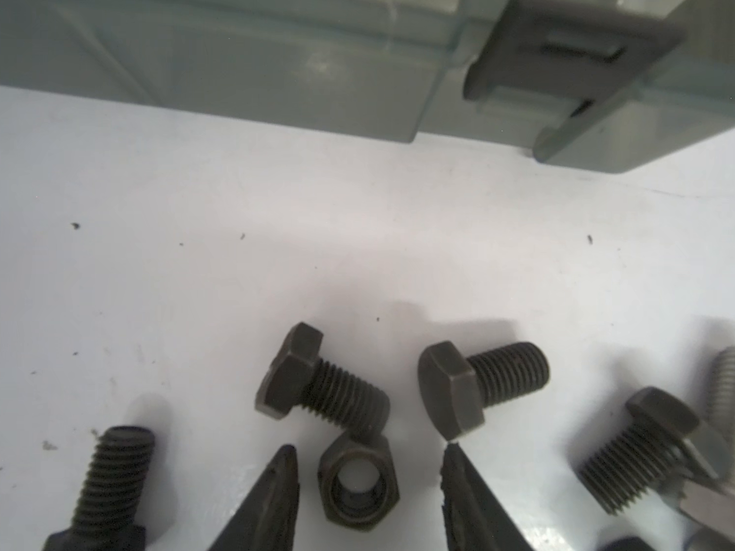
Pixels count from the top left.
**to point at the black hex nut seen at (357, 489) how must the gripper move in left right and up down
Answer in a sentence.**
You'd go 0.4cm to the left and 0.8cm down.

